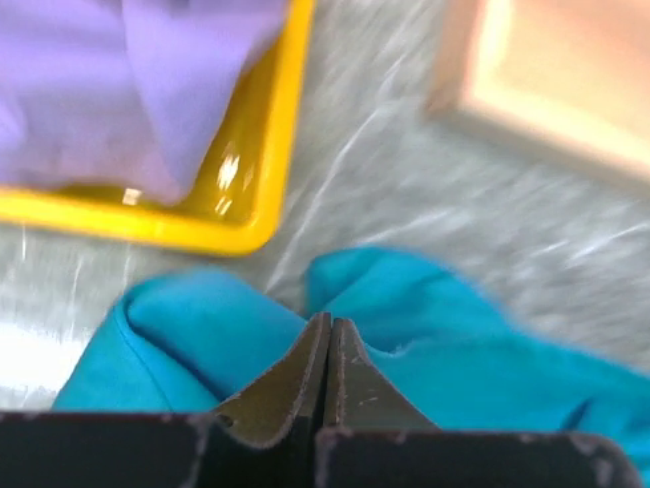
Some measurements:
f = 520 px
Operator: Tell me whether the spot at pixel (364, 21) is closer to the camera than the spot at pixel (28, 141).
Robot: no
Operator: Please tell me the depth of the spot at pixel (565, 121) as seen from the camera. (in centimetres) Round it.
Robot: 29
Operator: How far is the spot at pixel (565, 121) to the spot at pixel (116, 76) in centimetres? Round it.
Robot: 23
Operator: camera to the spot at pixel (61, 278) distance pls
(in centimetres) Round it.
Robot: 26
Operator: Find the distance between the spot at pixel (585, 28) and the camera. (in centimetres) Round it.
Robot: 34
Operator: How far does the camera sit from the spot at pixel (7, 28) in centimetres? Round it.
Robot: 18
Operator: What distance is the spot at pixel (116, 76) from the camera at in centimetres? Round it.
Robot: 17
